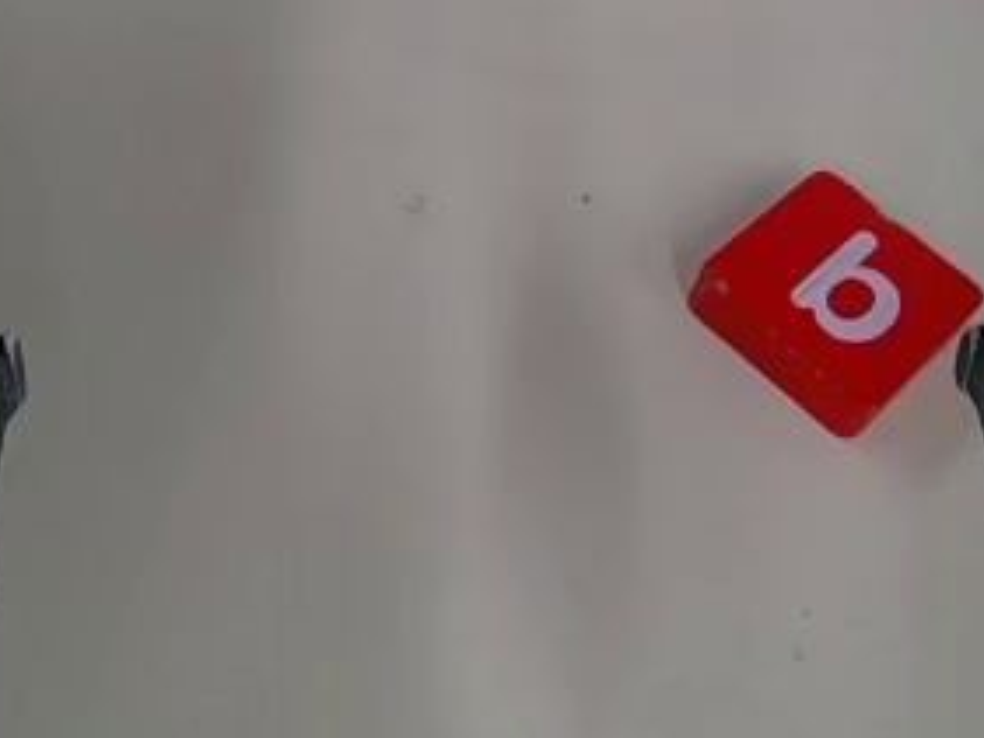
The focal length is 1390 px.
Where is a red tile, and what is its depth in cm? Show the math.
Location: (828, 295)
Edge pixels: (750, 228), (918, 370)
Span in pixels = √((918 − 750)² + (370 − 228)²) = 220 px
True span ≈ 3.0 cm
Distance from the camera = focal length × true span ÷ span in pixels = 1390 × 3.0 ÷ 220 = 19.0 cm
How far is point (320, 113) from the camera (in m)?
0.215
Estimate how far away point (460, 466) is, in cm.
18.1
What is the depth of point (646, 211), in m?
0.211
